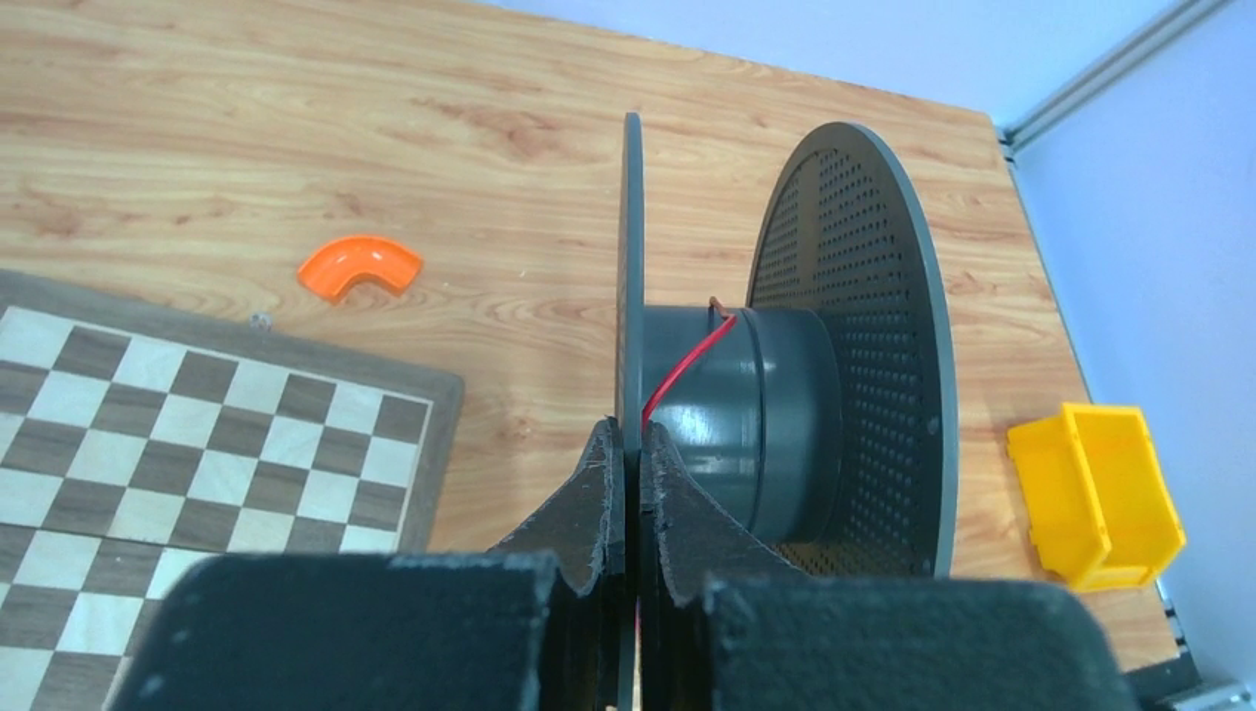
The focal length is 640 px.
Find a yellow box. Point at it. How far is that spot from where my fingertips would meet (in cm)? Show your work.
Where the fingertips would meet: pixel (633, 436), depth ≈ 14.9 cm
Yellow box: pixel (1136, 532), depth ≈ 65.2 cm
Ahead = object depth - fingertip depth = 65.2 - 14.9 = 50.3 cm
Right of the fingertips ≈ 51.4 cm
Down from the fingertips ≈ 15.9 cm
Straight-line distance = √(ahead² + right² + down²) = √(50.3² + 51.4² + 15.9²) = 73.7 cm
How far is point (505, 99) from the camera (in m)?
0.595
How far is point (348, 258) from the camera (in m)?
0.471
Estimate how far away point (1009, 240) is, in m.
0.812
